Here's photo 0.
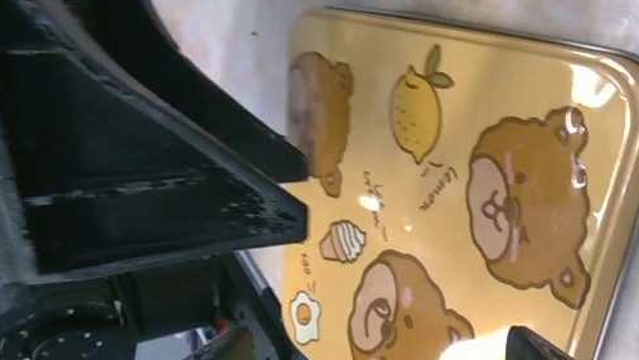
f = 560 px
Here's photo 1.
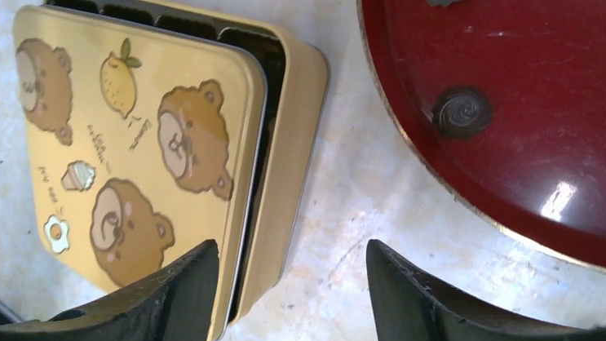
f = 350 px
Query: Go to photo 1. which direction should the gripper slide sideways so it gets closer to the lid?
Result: Left.
